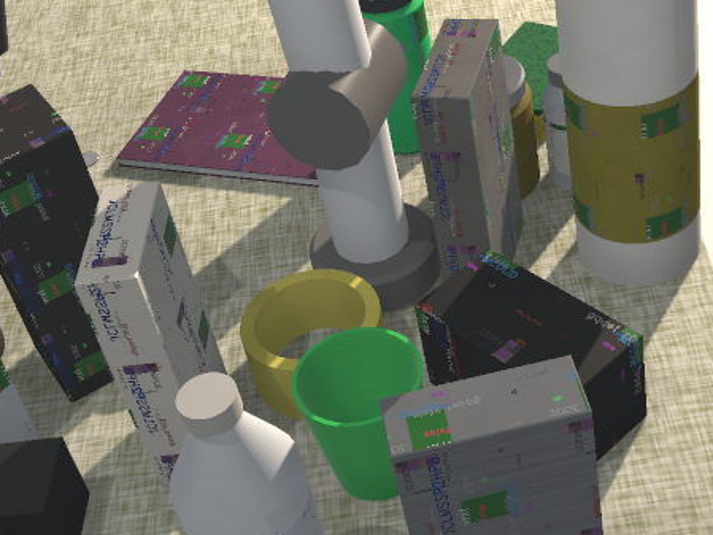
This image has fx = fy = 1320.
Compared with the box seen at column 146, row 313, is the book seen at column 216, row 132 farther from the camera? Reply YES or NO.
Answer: YES
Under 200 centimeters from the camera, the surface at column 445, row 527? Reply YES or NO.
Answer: YES
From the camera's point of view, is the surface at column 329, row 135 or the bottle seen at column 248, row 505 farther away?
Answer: The surface at column 329, row 135
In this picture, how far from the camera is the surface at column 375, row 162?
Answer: 87.8 centimeters
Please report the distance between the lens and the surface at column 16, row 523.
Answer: 79.2 centimeters
